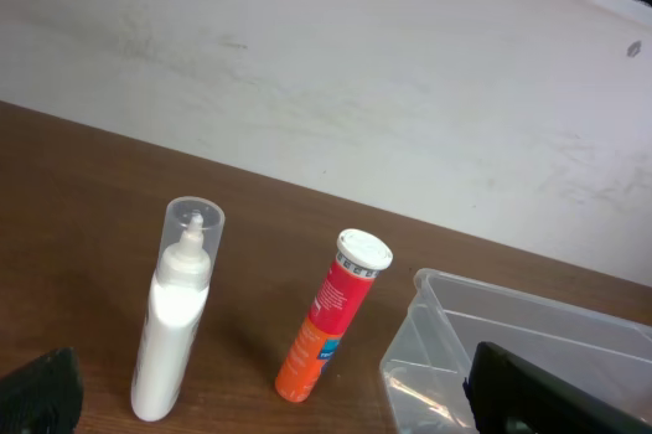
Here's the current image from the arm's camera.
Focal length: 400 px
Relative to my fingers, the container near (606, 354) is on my right.
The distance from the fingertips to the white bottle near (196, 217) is 0.119 metres.
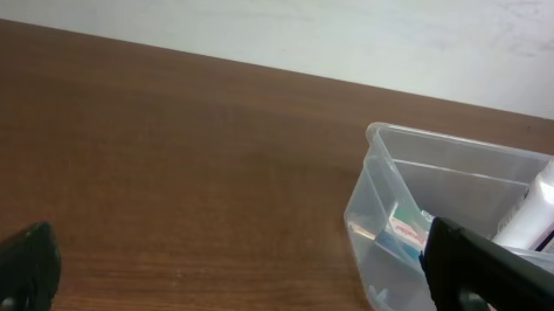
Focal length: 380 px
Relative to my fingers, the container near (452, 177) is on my right.
